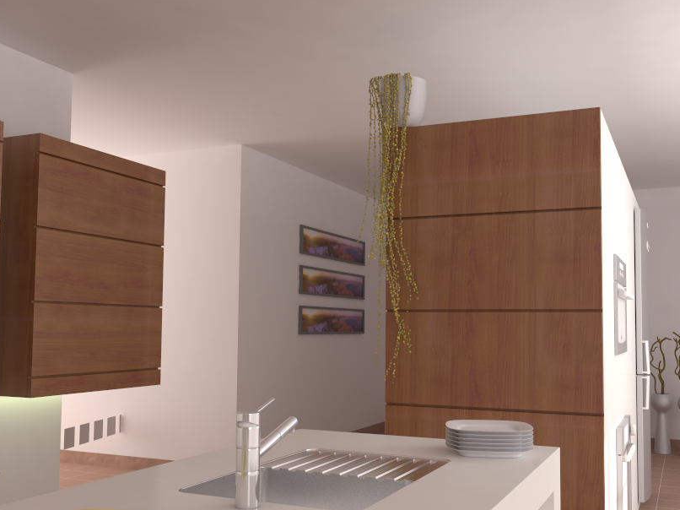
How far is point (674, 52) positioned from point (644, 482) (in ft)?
8.43

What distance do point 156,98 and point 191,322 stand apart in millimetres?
1864

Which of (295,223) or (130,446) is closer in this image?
(130,446)

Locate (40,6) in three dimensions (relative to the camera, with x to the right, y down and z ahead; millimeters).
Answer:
(-1290, -1071, 3299)

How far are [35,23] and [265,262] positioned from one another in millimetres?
2827

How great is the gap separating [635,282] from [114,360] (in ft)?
10.4

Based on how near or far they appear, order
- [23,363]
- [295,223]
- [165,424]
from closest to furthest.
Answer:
[23,363], [165,424], [295,223]

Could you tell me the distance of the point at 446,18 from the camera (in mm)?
3345

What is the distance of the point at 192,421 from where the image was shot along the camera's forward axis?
5.66 metres

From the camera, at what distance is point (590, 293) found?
114 inches

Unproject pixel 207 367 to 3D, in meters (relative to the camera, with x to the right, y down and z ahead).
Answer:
(-1.00, 0.85, 5.65)

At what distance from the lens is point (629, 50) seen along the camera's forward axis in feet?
12.1

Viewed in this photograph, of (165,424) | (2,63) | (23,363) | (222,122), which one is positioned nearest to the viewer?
(23,363)

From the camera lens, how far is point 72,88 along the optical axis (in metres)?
4.42

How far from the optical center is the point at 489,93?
4389mm

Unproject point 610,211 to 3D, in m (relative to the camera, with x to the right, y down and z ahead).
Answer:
(1.18, -0.19, 3.26)

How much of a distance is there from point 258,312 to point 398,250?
9.14 feet

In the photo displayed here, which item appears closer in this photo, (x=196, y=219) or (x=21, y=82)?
(x=21, y=82)

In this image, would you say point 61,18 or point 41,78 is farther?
point 41,78

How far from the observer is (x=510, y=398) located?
9.78 feet

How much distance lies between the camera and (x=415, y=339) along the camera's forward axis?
317cm

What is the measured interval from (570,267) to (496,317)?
1.17ft

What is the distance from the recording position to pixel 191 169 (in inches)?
231
